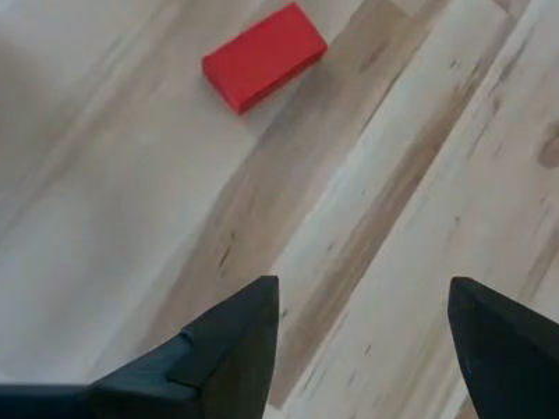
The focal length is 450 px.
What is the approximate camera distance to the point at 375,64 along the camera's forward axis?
26.4cm

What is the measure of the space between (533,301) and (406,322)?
8.4cm

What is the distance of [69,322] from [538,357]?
21.1 cm

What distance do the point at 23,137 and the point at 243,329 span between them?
202 mm

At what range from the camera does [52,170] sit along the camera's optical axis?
231mm

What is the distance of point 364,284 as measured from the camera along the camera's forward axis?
0.800 ft

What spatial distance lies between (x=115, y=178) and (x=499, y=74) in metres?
0.236

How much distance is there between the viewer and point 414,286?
248mm

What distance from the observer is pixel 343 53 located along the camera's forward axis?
0.860 feet

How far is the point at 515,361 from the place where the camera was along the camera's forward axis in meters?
0.072

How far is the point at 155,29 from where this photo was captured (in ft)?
0.816

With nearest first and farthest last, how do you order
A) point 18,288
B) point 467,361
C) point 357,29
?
point 467,361 < point 18,288 < point 357,29

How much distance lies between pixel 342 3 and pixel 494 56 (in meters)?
0.103

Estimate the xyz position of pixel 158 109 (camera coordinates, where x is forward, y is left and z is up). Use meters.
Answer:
(0.243, 0.062, 0.052)

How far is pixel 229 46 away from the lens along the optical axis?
238 millimetres

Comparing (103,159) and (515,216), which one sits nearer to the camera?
(103,159)

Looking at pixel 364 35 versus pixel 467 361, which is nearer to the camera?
pixel 467 361

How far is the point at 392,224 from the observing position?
0.251 metres

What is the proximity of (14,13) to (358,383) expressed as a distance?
25.6 cm

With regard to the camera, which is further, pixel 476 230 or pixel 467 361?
pixel 476 230

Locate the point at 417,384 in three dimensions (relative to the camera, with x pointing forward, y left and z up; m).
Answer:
(0.240, -0.076, -0.097)

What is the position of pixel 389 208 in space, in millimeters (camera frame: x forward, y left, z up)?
(252, -63, 1)

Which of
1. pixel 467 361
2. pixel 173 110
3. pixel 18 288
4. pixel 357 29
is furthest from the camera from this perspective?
pixel 357 29
